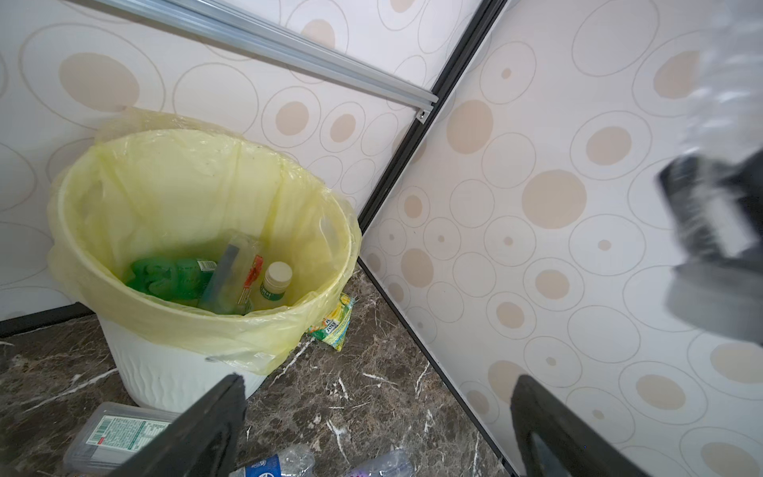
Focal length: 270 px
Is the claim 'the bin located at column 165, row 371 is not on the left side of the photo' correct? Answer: no
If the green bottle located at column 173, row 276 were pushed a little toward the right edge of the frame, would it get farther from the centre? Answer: no
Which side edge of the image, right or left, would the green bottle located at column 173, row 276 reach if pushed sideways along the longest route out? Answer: right
